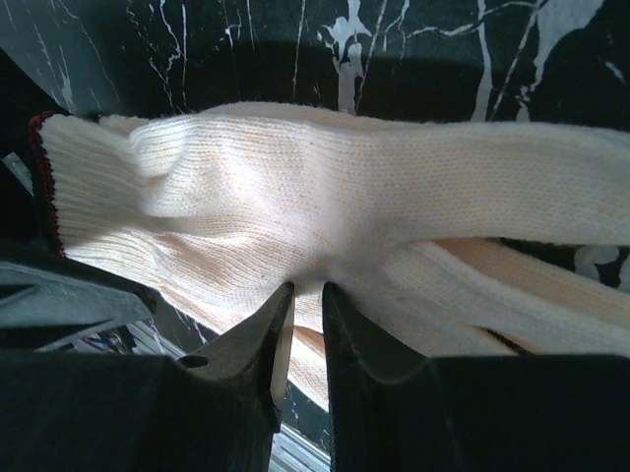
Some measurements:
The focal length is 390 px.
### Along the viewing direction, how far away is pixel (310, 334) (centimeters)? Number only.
16.5

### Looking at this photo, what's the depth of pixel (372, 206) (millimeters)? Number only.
105

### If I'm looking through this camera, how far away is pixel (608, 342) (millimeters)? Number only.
90

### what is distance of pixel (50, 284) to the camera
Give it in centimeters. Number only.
12.3

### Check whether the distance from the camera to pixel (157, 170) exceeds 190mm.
No

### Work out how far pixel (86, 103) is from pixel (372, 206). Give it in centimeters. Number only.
17.5

